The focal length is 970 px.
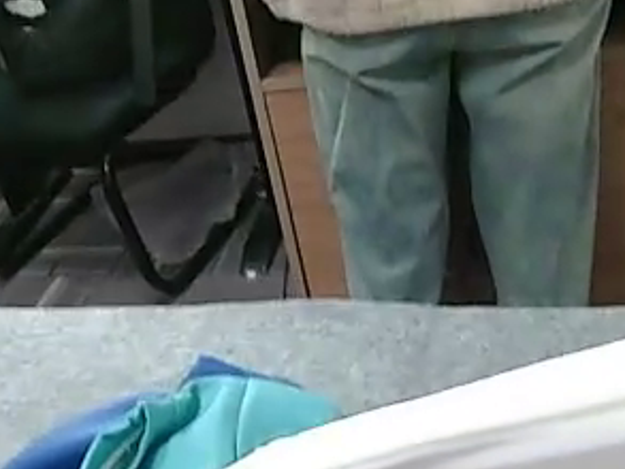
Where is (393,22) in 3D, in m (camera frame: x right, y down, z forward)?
(0.088, -0.229, 1.087)

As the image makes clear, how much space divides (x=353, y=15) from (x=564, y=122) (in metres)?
0.28

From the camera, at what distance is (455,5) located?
1.06 m

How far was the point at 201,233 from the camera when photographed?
2.20 m

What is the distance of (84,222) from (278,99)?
3.267 ft

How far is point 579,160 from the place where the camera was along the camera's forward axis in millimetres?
1211

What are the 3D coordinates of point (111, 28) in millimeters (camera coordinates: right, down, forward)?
(-392, -399, 1947)

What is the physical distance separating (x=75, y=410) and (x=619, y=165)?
3.501 feet

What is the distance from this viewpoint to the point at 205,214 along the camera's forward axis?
2267 mm

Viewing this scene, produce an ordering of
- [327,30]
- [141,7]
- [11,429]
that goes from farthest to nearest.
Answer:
1. [141,7]
2. [327,30]
3. [11,429]

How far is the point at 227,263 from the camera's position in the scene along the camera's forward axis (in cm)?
206.1

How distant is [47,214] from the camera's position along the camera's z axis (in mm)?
2317

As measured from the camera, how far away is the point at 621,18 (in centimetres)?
140.5

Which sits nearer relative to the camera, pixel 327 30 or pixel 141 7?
pixel 327 30

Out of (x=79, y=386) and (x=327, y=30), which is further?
(x=327, y=30)

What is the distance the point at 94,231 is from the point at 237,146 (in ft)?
1.40

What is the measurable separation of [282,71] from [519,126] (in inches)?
17.14

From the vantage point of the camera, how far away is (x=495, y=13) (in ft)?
3.50

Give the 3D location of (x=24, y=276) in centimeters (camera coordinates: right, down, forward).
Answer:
(-64.6, 9.3, 217.4)

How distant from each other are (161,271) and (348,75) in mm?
1008

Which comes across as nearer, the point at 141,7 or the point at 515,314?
the point at 515,314

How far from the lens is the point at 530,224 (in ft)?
4.11

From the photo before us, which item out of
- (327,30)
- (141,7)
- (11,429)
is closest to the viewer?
(11,429)
